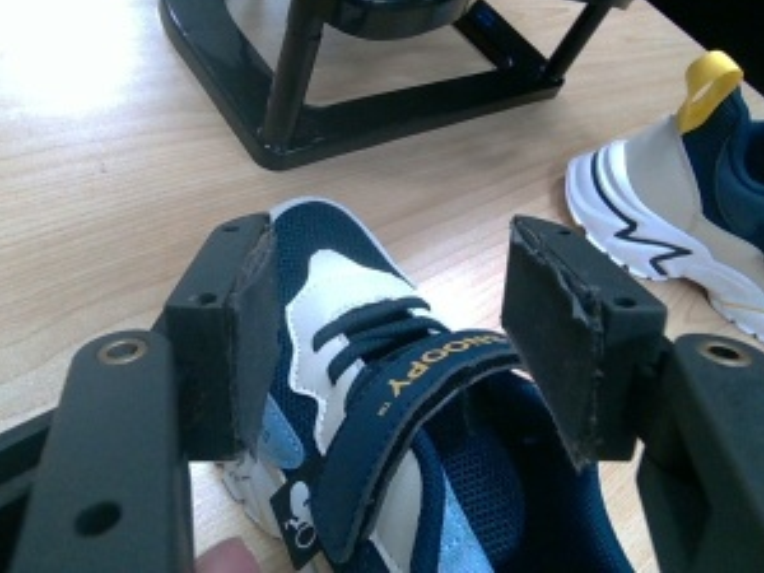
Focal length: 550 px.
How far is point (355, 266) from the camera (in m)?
0.209
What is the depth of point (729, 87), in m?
0.291
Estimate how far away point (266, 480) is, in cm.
17.0
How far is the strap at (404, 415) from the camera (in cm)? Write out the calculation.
Physical size ≈ 6.6 cm
Opposite edges: (314, 519), (478, 332)
Apparent size = √((478 − 314)² + (519 − 332)²) = 249 px
Distance = focal length × physical size / apparent size = 550 × 6.6 / 249 = 14.6 cm
